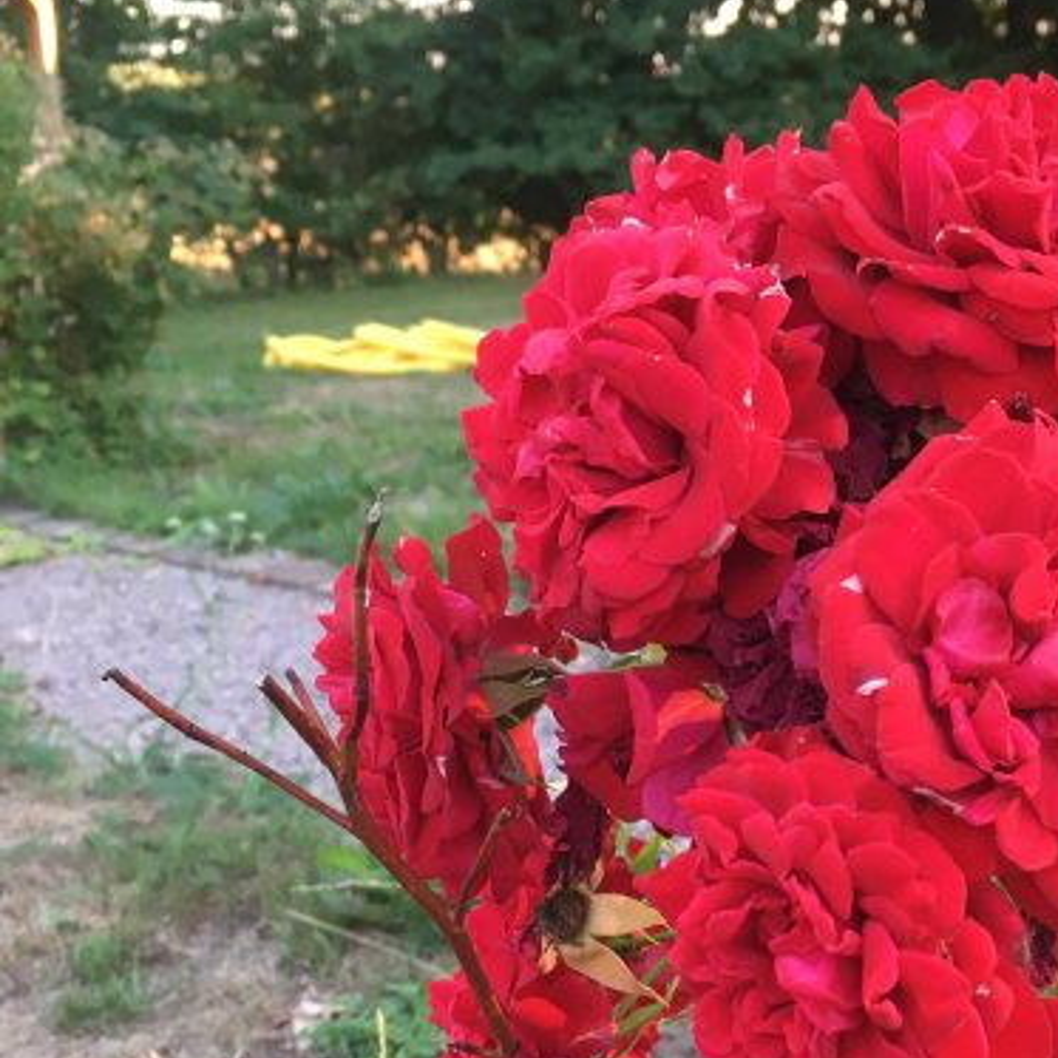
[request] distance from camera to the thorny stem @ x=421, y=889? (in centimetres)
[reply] 52.0 cm.
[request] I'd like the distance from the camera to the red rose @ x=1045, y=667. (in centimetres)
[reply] 43.7 cm.
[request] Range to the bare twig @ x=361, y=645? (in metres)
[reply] 0.479 m.
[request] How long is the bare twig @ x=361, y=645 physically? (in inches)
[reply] 2.0 in.
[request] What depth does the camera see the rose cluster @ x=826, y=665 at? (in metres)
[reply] 0.446 m.
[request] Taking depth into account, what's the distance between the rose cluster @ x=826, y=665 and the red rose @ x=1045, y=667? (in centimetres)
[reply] 3.6 cm.
